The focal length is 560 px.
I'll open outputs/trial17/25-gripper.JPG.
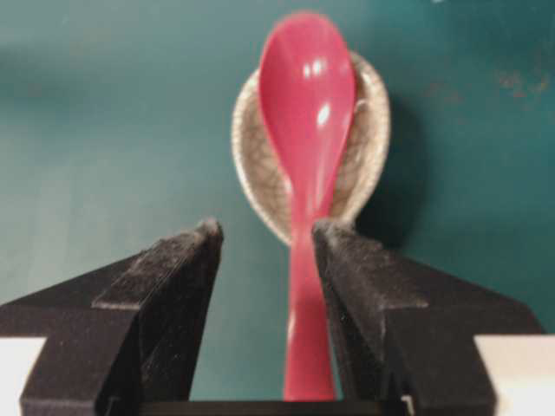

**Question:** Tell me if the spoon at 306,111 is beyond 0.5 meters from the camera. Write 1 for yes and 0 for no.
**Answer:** 0

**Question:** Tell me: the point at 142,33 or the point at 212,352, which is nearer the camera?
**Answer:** The point at 212,352

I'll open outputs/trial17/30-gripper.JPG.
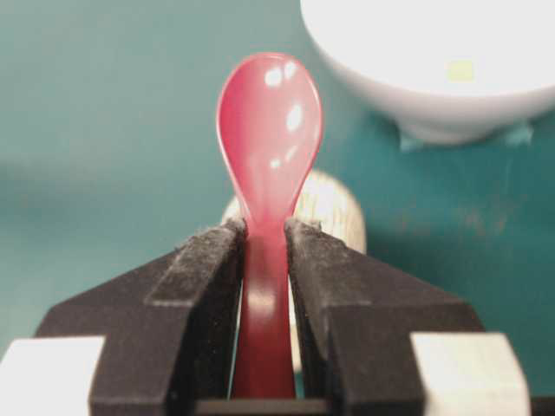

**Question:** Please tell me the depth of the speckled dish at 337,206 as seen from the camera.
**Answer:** 0.244 meters

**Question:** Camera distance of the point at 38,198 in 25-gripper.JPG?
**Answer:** 0.270 meters

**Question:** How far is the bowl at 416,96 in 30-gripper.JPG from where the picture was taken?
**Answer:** 0.230 meters

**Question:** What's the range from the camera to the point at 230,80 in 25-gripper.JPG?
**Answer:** 0.273 meters

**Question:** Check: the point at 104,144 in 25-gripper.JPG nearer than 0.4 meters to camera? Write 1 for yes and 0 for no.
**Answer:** 1

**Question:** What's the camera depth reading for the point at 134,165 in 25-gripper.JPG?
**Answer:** 0.266 meters

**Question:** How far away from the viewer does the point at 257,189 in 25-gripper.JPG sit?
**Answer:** 0.226 meters

